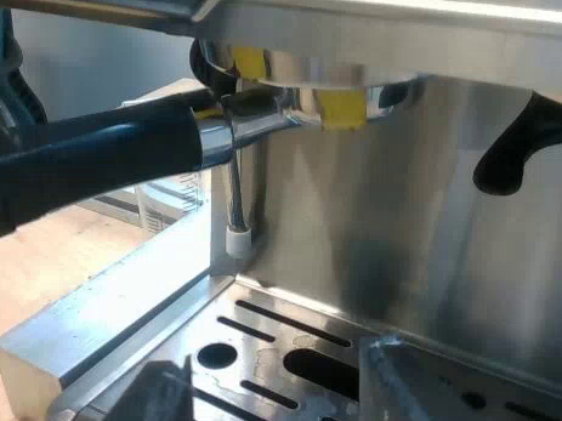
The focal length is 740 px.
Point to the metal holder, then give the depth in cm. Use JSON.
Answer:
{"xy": [266, 113], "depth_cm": 30.2}

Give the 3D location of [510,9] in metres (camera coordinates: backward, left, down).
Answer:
(-0.158, -0.048, -0.042)

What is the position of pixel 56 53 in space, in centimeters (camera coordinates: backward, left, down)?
(-137.1, 41.2, -28.7)

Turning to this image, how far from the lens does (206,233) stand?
456 millimetres

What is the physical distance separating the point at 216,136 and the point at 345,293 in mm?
115

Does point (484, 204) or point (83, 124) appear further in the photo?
point (484, 204)

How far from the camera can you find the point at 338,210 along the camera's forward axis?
34.7 centimetres

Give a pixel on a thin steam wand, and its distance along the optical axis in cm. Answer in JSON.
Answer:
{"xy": [236, 198], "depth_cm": 36.9}

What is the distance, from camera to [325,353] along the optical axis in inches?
13.64

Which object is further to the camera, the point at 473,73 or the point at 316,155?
the point at 316,155

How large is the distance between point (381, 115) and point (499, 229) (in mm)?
88

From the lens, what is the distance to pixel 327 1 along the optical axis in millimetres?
180

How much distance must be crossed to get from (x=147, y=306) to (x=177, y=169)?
0.123 m

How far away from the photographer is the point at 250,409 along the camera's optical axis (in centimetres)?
31.5

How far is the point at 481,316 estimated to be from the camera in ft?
1.079

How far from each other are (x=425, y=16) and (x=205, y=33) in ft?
0.210

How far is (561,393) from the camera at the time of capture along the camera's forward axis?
12.53 inches

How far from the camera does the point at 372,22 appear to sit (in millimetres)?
176

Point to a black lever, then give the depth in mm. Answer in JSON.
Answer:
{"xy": [527, 142], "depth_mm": 235}

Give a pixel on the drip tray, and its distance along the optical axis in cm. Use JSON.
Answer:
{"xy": [278, 356], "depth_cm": 34.5}

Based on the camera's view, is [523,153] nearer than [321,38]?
No
